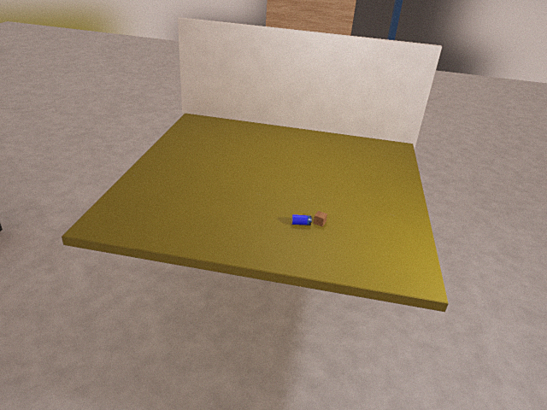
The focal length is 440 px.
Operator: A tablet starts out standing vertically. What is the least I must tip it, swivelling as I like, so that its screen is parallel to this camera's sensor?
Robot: approx. 33°
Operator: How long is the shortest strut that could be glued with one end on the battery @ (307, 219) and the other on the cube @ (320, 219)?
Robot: approx. 7 mm
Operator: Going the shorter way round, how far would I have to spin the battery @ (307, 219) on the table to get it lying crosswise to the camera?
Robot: approx. 0°
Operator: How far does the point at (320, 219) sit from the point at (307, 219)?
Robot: approx. 37 mm
